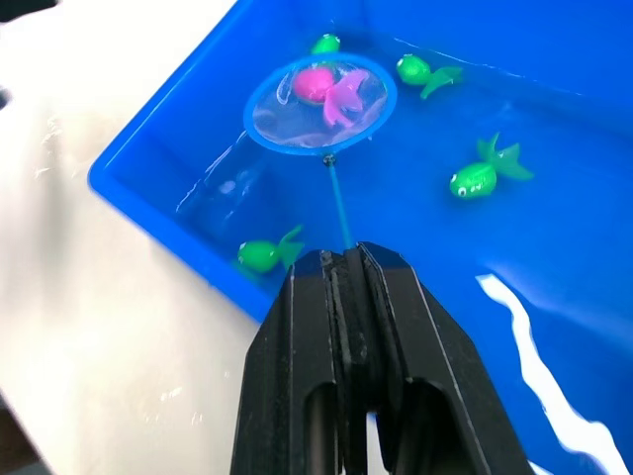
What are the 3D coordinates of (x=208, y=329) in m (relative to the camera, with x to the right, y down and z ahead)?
(-0.061, 0.053, 0.217)

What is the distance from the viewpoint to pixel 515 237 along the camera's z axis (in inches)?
7.30

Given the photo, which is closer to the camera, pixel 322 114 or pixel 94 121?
pixel 322 114

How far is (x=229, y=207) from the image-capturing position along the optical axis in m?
0.238

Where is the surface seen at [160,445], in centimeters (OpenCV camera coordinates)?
(-8.2, 11.1, 20.1)

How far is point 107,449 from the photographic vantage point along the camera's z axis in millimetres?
211

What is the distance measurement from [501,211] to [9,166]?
40.2 cm

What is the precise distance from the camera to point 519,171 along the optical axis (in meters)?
0.195

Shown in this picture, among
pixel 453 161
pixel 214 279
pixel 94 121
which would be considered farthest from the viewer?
pixel 94 121

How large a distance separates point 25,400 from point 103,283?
82 mm

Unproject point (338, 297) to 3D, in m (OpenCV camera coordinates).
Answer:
(0.004, 0.011, 0.070)

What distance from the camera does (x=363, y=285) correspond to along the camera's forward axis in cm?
7.4

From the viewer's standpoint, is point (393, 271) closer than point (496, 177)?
Yes

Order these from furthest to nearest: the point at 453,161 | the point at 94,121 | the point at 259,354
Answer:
the point at 94,121, the point at 453,161, the point at 259,354

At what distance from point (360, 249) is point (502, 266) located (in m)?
0.125

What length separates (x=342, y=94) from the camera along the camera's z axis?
0.612 feet

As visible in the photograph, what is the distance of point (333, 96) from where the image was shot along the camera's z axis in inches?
7.35

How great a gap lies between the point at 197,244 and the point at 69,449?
156 mm

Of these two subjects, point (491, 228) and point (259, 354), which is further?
point (491, 228)

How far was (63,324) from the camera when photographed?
0.827 ft

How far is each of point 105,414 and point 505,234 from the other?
238mm

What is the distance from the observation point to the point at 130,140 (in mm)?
200

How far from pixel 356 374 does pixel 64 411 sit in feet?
0.792
